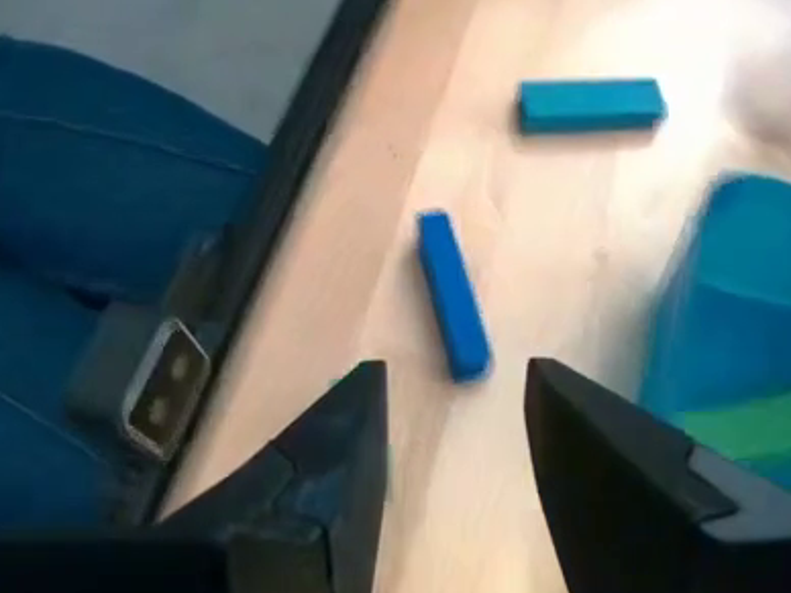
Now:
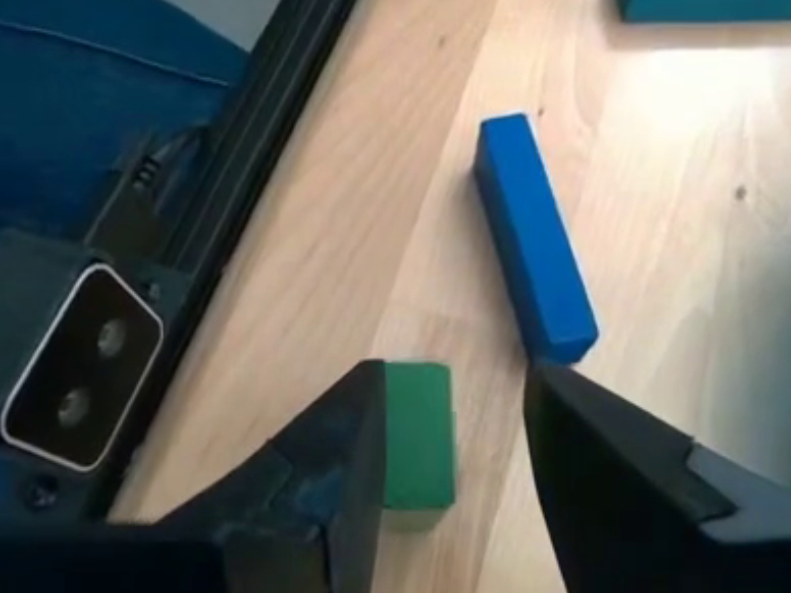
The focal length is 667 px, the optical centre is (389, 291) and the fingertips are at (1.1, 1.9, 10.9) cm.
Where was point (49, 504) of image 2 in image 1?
[136, 479]
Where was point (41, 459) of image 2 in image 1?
[141, 444]
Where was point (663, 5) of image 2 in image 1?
[550, 122]
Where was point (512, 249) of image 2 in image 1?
[438, 302]
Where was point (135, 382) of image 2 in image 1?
[191, 397]
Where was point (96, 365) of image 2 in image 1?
[171, 385]
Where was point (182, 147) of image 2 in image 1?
[217, 240]
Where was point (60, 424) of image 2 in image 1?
[151, 423]
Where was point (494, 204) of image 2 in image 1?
[427, 271]
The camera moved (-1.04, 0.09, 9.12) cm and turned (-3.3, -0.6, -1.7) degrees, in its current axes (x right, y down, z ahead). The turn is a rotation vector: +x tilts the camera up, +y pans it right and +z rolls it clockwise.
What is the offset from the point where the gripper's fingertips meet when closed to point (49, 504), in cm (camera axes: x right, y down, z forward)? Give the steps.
In image 1: (136, 479)
Lens distortion: small
Corrected for the turn = (136, 479) rotated by (3.3, 0.6, 1.7) degrees = (143, 430)
Shift in x = 143 - 49 = 94 px
Pixels from centre = 143 - 389 = -246 px
Depth = (focal length · move right - pixels from centre · move ahead) / shift = (667 · (-1.04) - (-246) · 9.12) / 94 = (-693.68 - (-2243.52)) / 94 = 1549.84 / 94 = 16.5 cm
Right of the camera = (x - centre x) · depth / focal length = (49 - 389) · 16.5 / 667 = -8.4 cm
Down from the camera = (y - centre y) · depth / focal length = (504 - 291) · 16.5 / 667 = 5.3 cm
Offset = (right, down, depth) - fingertips = (-8.4, 5.3, 16.5) - (1.1, 1.9, 10.9) = (-9.5, 3.4, 5.6) cm
Is that point where the fingertips would close? no
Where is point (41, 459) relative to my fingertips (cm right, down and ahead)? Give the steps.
In image 1: (141, 444)
Lens distortion: small
Corrected for the turn = (141, 444) rotated by (3.3, 0.6, 1.7) degrees = (148, 396)
Shift in x = 148 - 41 = 107 px
Pixels from centre = 148 - 389 = -241 px
Depth = (focal length · move right - pixels from centre · move ahead) / shift = (667 · (-1.04) - (-241) · 9.12) / 107 = (-693.68 - (-2197.92)) / 107 = 1504.24 / 107 = 14.1 cm
Right of the camera = (x - centre x) · depth / focal length = (41 - 389) · 14.1 / 667 = -7.4 cm
Down from the camera = (y - centre y) · depth / focal length = (459 - 291) · 14.1 / 667 = 3.6 cm
Offset = (right, down, depth) - fingertips = (-7.4, 3.6, 14.1) - (1.1, 1.9, 10.9) = (-8.5, 1.7, 3.2) cm
Is that point where the fingertips would close? no
